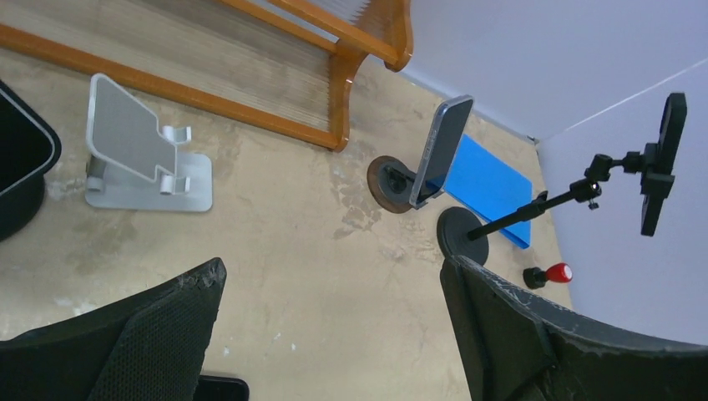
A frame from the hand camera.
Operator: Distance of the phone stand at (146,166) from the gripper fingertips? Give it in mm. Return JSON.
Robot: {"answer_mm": 221}
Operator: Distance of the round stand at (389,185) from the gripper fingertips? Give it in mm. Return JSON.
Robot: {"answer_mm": 396}
